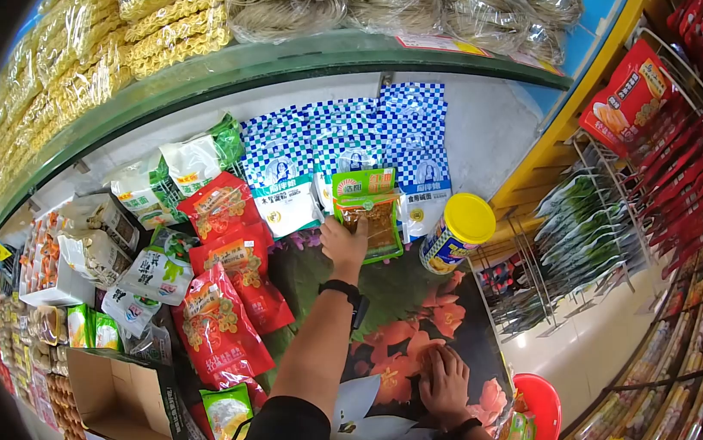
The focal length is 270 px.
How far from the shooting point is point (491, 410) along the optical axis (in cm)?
42.3

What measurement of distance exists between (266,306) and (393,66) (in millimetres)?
483

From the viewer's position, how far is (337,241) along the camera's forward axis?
1.757ft

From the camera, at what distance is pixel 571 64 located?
207 mm

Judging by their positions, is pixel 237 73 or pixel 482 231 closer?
pixel 237 73

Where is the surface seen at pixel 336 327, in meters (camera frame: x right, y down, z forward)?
(-0.025, 0.166, 0.387)

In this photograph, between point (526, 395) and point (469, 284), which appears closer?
point (469, 284)

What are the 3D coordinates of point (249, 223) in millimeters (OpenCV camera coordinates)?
(-232, 7, 569)

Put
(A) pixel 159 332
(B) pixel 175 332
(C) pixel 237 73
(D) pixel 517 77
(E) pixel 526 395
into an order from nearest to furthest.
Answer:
1. (C) pixel 237 73
2. (D) pixel 517 77
3. (A) pixel 159 332
4. (B) pixel 175 332
5. (E) pixel 526 395

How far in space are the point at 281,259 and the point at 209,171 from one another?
0.262m

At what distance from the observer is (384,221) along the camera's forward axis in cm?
60.8

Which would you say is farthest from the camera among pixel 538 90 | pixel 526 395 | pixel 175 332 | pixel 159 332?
pixel 526 395

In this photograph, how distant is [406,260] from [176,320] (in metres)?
0.559

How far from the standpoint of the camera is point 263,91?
51.4 cm

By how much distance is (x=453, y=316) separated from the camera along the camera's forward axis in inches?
21.21

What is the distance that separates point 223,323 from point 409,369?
0.392 m

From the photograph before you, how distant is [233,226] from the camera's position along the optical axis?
561 millimetres

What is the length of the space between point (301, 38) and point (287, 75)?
37mm

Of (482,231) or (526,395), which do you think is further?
(526,395)

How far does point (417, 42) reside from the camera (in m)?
0.186

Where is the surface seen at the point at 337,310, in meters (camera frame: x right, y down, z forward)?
(-0.024, 0.146, 0.411)

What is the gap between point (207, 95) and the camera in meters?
0.169

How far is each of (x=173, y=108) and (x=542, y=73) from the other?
15.51 inches
